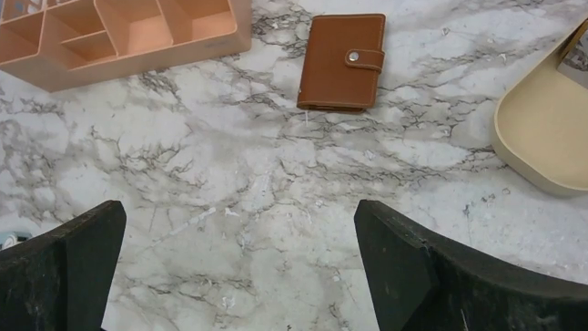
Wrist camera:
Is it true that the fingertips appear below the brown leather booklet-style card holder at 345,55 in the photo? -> yes
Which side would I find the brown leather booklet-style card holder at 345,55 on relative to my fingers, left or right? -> right
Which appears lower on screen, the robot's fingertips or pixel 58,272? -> pixel 58,272
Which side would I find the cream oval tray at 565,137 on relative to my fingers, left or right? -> right
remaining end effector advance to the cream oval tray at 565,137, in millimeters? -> 141 millimeters
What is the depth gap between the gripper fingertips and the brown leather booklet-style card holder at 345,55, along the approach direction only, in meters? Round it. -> 0.26 meters
